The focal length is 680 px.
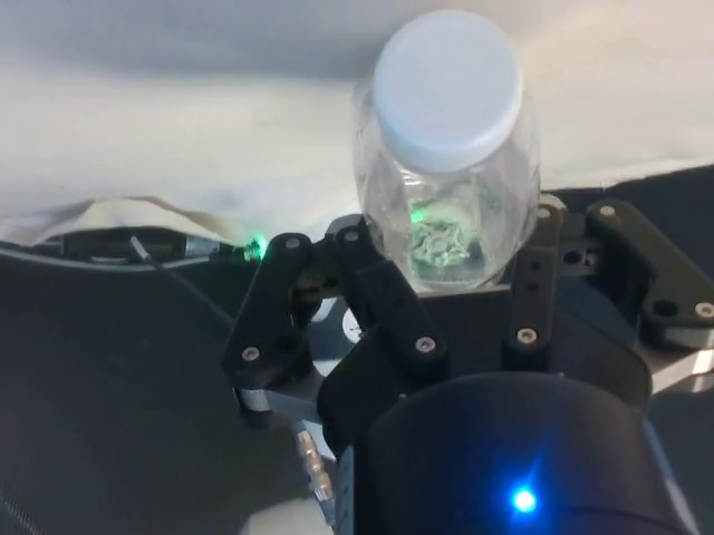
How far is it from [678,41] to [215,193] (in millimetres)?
366

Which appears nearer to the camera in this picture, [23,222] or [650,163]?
[23,222]

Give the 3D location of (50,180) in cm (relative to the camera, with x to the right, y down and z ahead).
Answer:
(-19.9, -6.4, 44.3)

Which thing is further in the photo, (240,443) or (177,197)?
(240,443)

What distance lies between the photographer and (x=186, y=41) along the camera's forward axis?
20.4 cm

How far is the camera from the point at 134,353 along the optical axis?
2.825 feet

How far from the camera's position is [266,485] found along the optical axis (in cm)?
89.2

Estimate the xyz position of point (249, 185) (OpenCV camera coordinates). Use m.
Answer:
(-0.083, -0.071, 0.515)

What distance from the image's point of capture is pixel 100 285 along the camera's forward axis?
849 millimetres

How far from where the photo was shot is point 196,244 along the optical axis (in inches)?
29.23

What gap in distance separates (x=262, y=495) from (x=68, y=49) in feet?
2.546

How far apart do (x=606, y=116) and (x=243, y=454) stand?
0.652 meters

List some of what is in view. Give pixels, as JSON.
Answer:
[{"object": "cap", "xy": [446, 88]}, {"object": "bottle", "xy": [446, 212]}]

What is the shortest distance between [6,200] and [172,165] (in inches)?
6.91

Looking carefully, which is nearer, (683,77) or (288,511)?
(683,77)

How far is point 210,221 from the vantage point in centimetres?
60.5

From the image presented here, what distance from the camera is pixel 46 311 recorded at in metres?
0.836

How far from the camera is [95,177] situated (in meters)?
0.449
